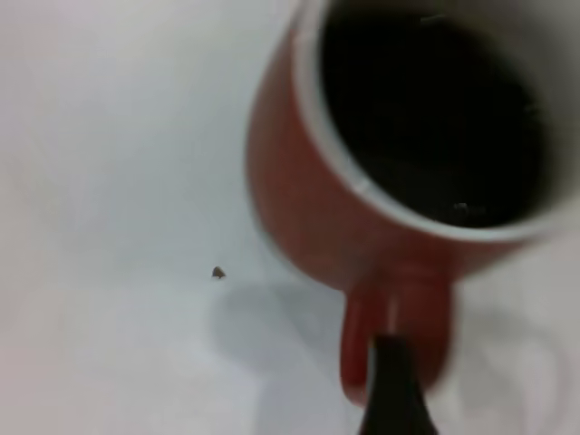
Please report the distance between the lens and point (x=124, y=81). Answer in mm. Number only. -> 225
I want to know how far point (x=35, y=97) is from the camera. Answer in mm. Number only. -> 218
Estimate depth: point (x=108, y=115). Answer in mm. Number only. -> 220
